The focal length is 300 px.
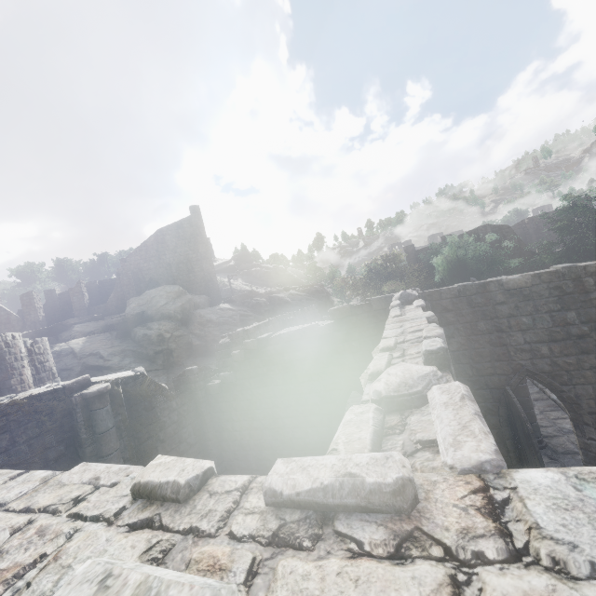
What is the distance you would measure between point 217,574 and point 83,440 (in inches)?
381

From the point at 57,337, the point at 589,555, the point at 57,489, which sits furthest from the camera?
the point at 57,337

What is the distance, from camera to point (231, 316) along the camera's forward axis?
1243 inches

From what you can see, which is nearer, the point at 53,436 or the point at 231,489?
the point at 231,489

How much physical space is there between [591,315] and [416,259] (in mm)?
35597

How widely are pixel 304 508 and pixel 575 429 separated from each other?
36.7ft

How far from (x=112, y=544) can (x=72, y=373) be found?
30.2 meters

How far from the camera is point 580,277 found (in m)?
8.01

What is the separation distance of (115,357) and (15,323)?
15838mm

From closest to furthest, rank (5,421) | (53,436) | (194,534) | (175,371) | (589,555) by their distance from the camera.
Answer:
(589,555), (194,534), (5,421), (53,436), (175,371)

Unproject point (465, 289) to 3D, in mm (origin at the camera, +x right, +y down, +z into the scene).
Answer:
(5009, -265, 8930)

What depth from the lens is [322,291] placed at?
1700 inches

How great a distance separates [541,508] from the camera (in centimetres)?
88

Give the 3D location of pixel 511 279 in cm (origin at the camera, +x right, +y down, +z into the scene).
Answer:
(611, -52, 852)

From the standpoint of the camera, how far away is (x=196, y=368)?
12938 millimetres

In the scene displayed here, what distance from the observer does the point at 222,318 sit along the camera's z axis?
31.1m

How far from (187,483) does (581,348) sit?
10673mm

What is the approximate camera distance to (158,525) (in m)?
1.26

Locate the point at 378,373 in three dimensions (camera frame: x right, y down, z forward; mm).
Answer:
(643, 606, 2379)

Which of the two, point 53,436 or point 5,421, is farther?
point 53,436

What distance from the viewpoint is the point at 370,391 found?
2.01 meters

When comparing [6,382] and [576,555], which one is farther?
[6,382]

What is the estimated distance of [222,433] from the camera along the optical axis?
12781 millimetres
